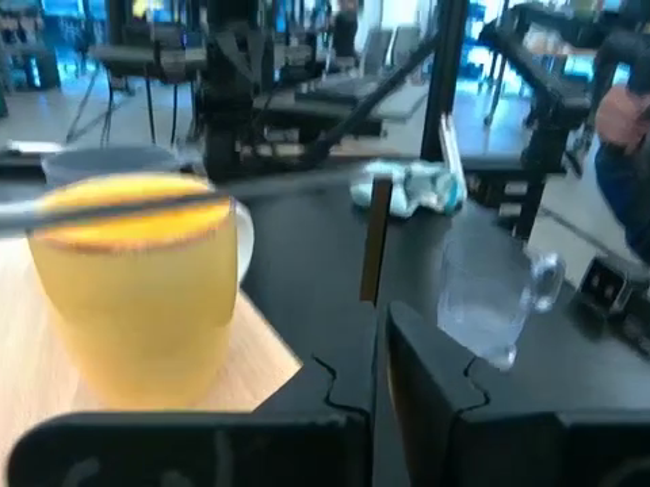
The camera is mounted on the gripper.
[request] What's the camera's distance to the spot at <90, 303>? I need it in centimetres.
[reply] 17.8 centimeters
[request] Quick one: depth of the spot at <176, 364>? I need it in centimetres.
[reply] 20.6 centimeters
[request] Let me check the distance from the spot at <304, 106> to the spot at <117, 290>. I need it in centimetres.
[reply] 86.4 centimeters
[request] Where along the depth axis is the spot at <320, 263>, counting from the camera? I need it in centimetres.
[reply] 47.0 centimeters
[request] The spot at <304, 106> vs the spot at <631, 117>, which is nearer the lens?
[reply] the spot at <631, 117>
